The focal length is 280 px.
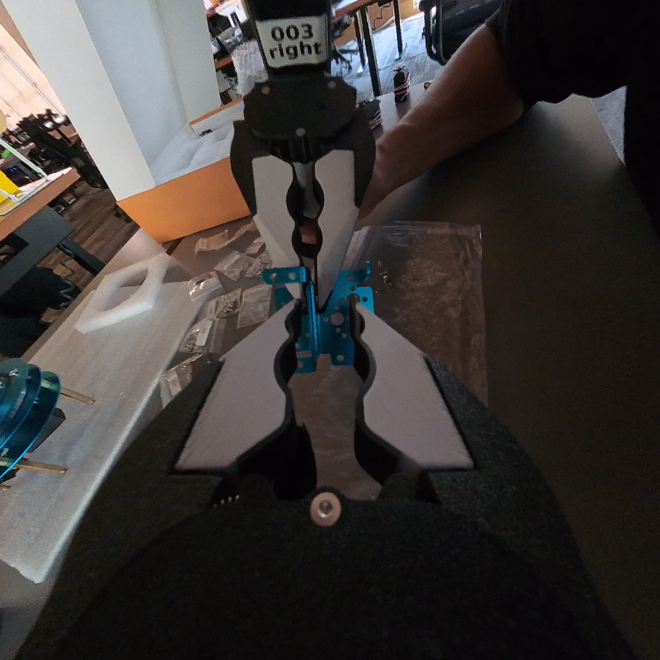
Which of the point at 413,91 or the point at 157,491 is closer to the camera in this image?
the point at 157,491

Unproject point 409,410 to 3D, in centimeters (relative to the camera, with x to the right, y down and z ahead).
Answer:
(2.2, 2.2, 7.6)

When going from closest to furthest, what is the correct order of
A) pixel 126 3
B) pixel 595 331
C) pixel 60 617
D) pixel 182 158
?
pixel 60 617 < pixel 595 331 < pixel 126 3 < pixel 182 158

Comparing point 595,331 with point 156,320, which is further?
point 156,320

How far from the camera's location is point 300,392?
0.764 feet

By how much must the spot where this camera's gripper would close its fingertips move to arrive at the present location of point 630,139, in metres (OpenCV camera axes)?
(0.246, -0.141, 0.074)

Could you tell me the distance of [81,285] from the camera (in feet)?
7.793

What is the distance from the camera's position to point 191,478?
0.060 m

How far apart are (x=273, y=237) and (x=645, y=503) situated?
0.764ft

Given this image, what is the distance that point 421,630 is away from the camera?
39 mm

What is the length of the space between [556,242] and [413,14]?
5146 mm

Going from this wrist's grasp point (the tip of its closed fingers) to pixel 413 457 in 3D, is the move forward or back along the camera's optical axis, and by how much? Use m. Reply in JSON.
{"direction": "back", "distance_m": 0.088}

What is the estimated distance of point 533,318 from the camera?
204mm

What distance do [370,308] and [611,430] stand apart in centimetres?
15.0

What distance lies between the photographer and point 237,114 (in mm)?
584

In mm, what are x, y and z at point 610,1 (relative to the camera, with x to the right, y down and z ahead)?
(209, -245, 207)

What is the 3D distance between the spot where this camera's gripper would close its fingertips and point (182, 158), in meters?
0.601

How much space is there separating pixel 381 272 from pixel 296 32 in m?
0.181

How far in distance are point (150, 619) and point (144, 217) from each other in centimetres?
55.2

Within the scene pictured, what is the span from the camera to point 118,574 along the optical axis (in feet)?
0.143

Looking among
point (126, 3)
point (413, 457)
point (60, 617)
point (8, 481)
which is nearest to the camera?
point (60, 617)

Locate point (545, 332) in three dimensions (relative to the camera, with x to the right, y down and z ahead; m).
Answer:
(0.152, 0.002, 0.196)

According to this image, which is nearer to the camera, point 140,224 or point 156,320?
point 156,320

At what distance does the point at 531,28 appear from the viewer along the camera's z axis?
0.250m

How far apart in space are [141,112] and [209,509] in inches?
25.81

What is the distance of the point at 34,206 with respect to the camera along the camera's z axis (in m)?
0.866

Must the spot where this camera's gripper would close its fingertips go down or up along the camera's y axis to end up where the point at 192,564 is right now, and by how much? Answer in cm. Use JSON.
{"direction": "down", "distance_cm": 5.2}
